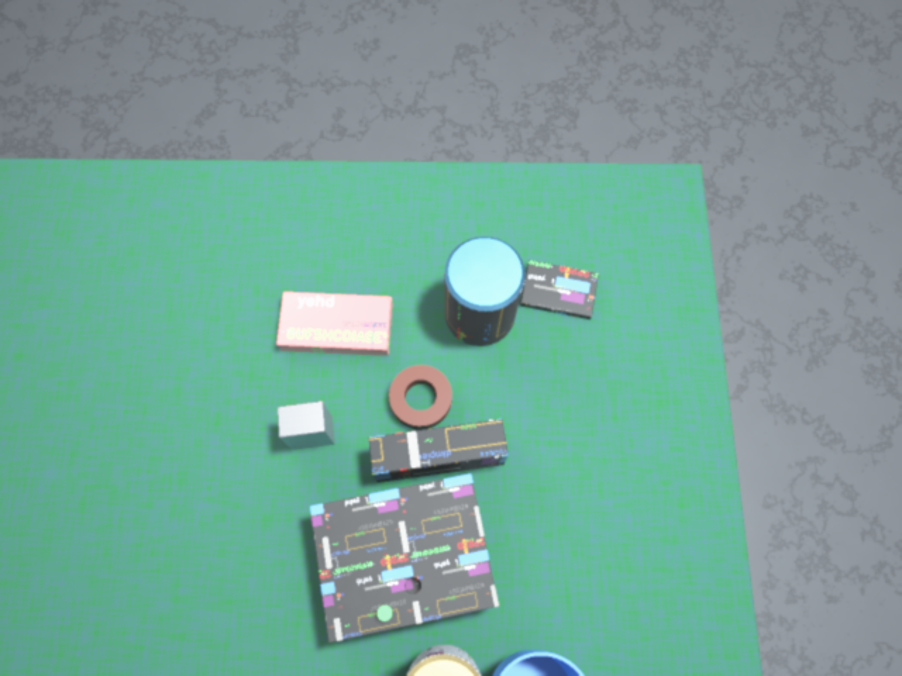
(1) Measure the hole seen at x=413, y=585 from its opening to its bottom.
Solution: 0.015m
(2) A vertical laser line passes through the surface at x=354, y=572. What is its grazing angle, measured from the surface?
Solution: 90 degrees
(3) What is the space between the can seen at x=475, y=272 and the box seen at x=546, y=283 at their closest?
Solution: 0.006m
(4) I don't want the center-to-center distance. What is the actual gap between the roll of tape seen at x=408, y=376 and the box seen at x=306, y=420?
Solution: 0.059m
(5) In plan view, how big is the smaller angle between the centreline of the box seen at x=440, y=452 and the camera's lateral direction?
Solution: 8 degrees
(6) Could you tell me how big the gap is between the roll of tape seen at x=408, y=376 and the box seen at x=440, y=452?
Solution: 0.012m
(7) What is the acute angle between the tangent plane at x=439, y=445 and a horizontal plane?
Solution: 0 degrees
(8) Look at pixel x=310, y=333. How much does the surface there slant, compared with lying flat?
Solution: 0 degrees
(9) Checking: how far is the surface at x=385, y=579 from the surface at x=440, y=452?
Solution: 0.119m
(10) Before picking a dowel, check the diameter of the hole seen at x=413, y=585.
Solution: 0.014m
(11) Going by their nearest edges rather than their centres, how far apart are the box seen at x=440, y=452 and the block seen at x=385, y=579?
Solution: 0.012m
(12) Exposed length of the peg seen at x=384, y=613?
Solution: 0.007m
